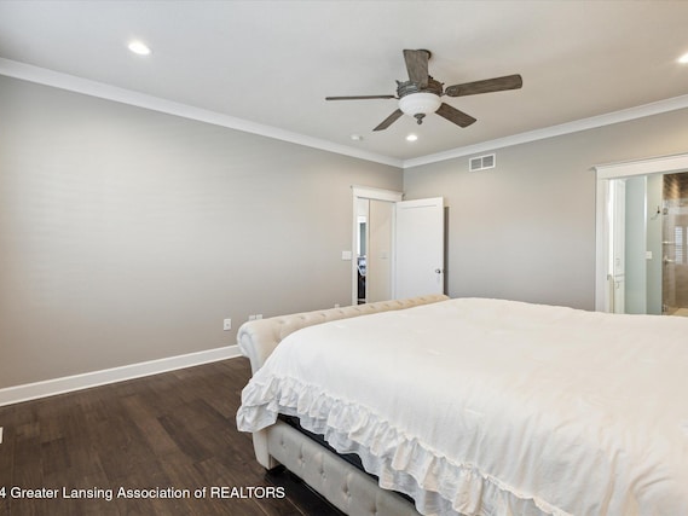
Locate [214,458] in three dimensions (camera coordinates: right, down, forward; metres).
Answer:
(-0.77, 1.20, 2.09)

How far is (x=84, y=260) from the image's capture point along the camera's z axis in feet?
10.4

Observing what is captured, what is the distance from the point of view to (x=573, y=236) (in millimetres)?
3842

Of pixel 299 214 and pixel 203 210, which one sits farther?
pixel 299 214

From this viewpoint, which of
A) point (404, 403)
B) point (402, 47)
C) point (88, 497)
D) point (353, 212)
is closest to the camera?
point (404, 403)

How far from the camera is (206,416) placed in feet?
8.59

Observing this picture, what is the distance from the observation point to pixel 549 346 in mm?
1578

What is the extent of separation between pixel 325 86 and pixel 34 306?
3.10 meters

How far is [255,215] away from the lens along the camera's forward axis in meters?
4.17

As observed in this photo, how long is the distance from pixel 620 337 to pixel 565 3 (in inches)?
76.7

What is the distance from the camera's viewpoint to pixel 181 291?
3.68 meters

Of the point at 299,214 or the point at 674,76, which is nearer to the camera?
the point at 674,76

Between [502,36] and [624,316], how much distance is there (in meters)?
2.09

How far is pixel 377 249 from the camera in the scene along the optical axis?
571 cm

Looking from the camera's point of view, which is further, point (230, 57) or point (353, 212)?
point (353, 212)

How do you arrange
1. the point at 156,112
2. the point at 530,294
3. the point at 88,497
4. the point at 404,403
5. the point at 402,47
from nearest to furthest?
the point at 404,403, the point at 88,497, the point at 402,47, the point at 156,112, the point at 530,294

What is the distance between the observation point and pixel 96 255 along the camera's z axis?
10.6ft

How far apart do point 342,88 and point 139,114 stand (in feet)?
6.53

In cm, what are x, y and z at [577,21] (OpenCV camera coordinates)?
(149, -151, 212)

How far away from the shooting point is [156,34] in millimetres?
2414

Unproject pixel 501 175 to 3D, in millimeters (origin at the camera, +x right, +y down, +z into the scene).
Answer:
(2105, -1095, 4486)

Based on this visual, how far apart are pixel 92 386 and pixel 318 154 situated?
3.57 meters

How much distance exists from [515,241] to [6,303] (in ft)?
16.9
